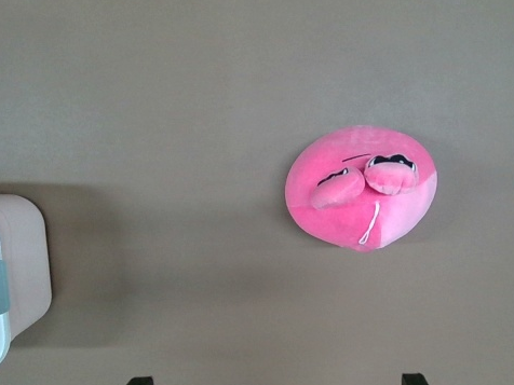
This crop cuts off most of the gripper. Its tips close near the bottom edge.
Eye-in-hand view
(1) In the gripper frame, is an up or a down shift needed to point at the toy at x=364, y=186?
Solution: Go up.
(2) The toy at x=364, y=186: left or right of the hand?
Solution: Pretty sure it's right.
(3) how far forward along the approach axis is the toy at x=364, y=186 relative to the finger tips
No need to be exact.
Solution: Estimated 11 in.
